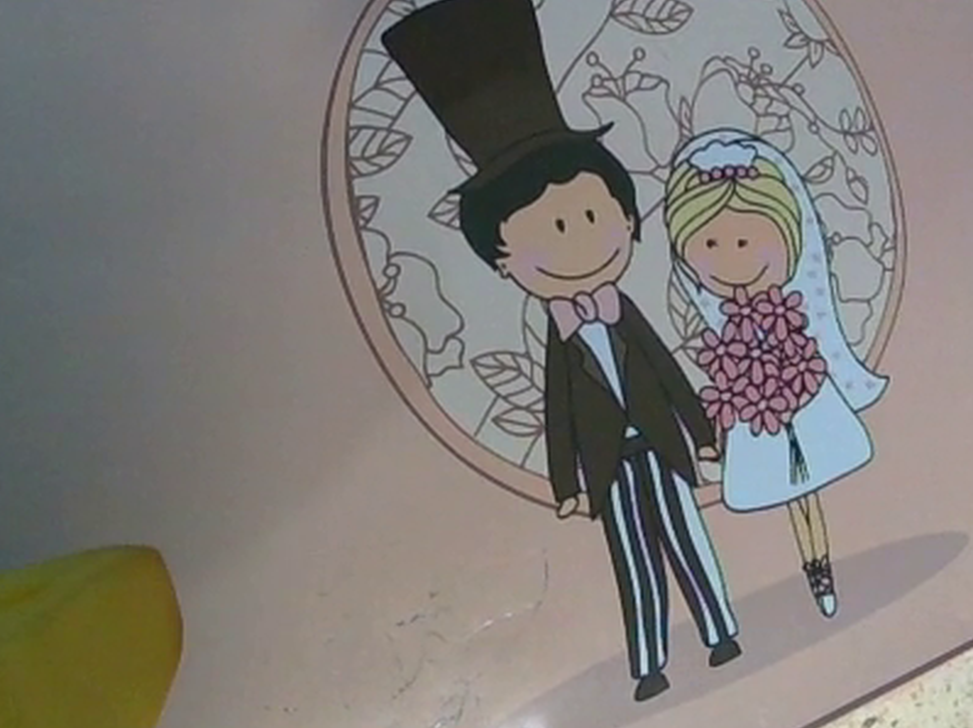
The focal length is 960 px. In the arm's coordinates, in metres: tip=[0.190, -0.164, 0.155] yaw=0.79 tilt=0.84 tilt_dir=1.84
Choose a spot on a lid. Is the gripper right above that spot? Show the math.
Lid: at (145, 160)
Spot straight below the gripper: (452, 556)
Offset right in the image ≈ -0.049 m
Offset up in the image ≈ 0.056 m
Image right, in the arm's axes = (cos(yaw), sin(yaw)) = (cos(0.79), sin(0.79)) = (0.704, 0.710)
Image up, in the arm's axes = (-sin(yaw), cos(yaw)) = (-0.710, 0.704)
Move = offset right · image right + offset up · image up = -0.049 · (0.704, 0.710) + 0.056 · (-0.710, 0.704) = (-0.074, 0.005) m
New position = tip + move = (0.190, -0.164) + (-0.074, 0.005) = (0.116, -0.159) m
Length of the move = √((-0.074)² + 0.005²) = 0.074 m
Lined up (within 0.02 m)? 0.074 ≥ 0.02, so no
